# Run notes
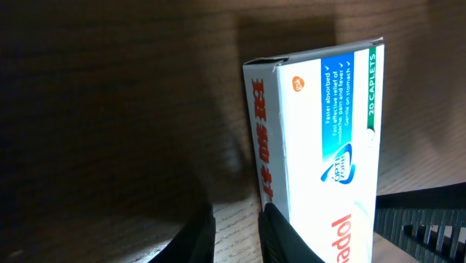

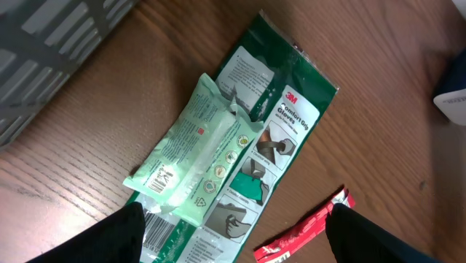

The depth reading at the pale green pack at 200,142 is 0.219 m.
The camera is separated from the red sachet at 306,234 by 0.294 m.
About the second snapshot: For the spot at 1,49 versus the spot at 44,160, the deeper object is the spot at 44,160.
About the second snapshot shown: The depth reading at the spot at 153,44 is 0.235 m.
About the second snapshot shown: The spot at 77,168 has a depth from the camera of 0.220 m.
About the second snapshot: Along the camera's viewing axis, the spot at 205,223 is 0.247 m out.
